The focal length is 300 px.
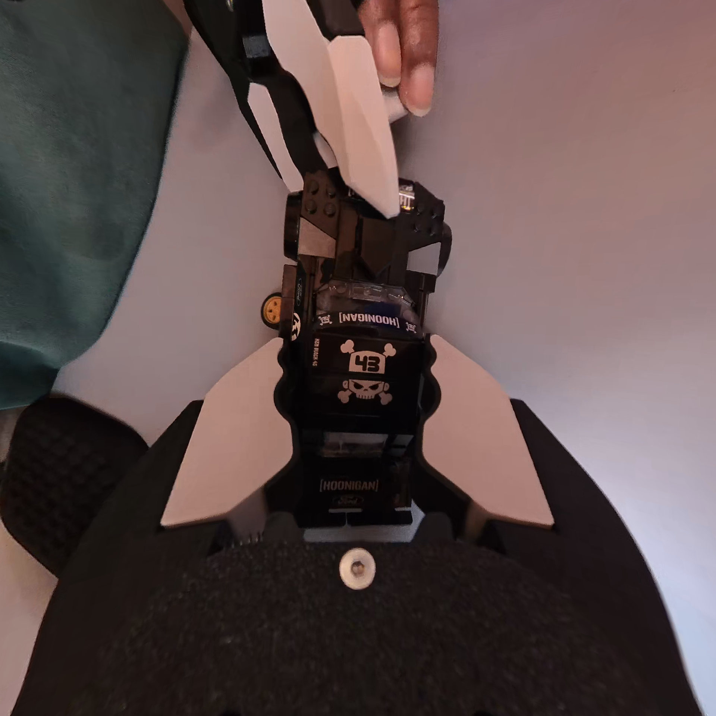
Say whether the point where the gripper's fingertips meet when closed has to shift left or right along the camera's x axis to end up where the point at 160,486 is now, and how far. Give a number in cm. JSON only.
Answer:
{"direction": "left", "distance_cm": 4.4}

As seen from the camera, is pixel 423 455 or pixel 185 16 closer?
pixel 423 455

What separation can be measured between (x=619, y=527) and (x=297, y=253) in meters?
0.14

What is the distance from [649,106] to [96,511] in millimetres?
417

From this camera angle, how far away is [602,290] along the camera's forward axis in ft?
0.47

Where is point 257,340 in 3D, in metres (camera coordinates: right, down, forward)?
(-0.071, -0.012, 0.213)

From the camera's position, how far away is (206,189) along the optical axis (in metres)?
0.24

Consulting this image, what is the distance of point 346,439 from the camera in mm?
128

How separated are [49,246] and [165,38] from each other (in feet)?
0.65

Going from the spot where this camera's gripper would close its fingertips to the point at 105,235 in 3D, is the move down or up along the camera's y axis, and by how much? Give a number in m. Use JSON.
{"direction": "up", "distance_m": 0.095}

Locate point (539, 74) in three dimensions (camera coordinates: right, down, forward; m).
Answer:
(0.097, -0.152, 0.161)

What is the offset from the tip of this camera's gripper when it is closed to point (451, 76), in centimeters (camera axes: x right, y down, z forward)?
(5.6, -15.9, 3.4)

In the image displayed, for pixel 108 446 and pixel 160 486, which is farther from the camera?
pixel 108 446

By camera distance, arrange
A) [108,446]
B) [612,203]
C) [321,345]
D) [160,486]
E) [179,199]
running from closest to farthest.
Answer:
[160,486]
[321,345]
[612,203]
[108,446]
[179,199]

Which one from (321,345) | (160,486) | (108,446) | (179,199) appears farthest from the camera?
(179,199)

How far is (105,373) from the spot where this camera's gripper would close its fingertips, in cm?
26.1

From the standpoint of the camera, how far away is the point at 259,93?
5.69 inches

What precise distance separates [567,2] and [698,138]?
102mm

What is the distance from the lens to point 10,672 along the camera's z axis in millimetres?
278

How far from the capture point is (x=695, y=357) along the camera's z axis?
12.7 cm

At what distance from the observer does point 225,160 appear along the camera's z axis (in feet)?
0.79

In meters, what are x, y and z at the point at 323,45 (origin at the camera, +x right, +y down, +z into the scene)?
(-0.011, -0.101, 0.097)

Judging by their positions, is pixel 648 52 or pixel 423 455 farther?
pixel 648 52

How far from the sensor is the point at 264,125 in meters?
0.15

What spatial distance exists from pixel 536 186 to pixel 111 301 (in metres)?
0.34

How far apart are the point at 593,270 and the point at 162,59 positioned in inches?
14.26

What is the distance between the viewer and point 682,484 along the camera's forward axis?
0.12 m
